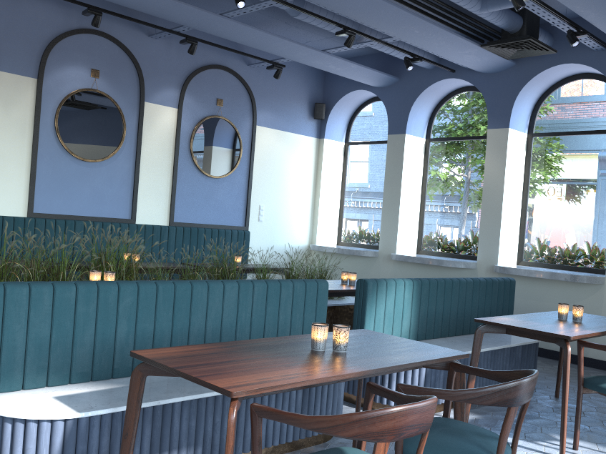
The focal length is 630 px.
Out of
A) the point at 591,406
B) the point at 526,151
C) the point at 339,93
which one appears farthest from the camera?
the point at 339,93

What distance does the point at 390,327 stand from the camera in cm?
481

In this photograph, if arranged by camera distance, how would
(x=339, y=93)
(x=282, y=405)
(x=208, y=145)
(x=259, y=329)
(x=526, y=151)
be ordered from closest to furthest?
(x=282, y=405), (x=259, y=329), (x=526, y=151), (x=208, y=145), (x=339, y=93)

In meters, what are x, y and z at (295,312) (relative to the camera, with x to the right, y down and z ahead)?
(-0.05, 0.56, 4.13)

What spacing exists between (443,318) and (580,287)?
2.51 metres

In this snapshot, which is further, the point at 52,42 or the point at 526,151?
the point at 526,151

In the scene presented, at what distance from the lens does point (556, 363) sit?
6877mm

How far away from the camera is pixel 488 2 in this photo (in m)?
6.19

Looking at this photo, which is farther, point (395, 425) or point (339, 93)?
point (339, 93)

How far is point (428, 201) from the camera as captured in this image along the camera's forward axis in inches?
358

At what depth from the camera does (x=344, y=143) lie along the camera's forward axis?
407 inches

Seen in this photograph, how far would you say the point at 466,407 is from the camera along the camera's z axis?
14.3ft

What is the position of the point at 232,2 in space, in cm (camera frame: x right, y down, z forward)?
(-85, -270, 768)

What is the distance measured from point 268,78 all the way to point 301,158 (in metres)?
1.33

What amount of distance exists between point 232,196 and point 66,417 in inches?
253

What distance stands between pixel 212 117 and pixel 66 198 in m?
2.27

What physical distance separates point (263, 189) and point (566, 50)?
4461 mm

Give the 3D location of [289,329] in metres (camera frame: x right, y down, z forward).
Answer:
(-0.09, 0.67, 4.10)

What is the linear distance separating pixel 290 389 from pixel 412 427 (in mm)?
633

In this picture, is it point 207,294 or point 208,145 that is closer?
point 207,294

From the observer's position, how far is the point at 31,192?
7.11 metres

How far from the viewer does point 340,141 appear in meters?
10.3

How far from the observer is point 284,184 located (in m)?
9.65
